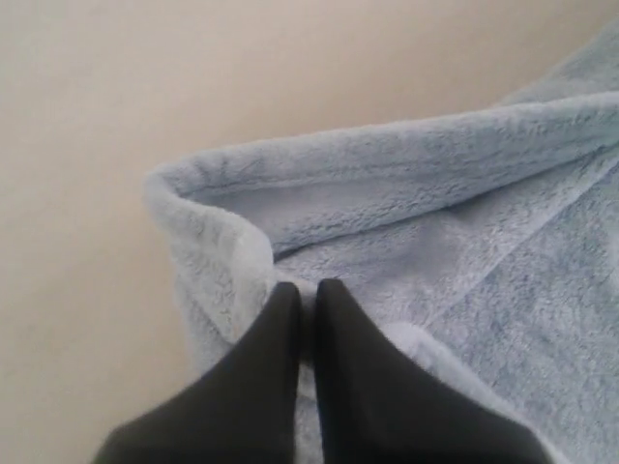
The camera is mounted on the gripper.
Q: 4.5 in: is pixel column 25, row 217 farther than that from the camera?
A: Yes
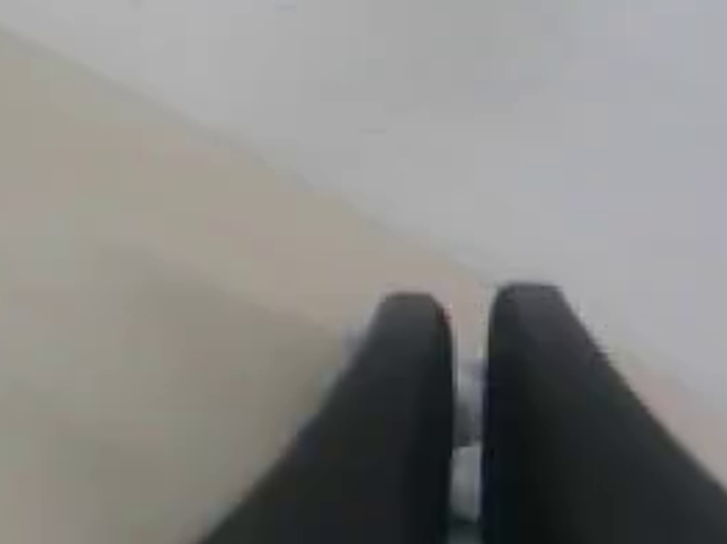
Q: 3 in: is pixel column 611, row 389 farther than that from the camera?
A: Yes
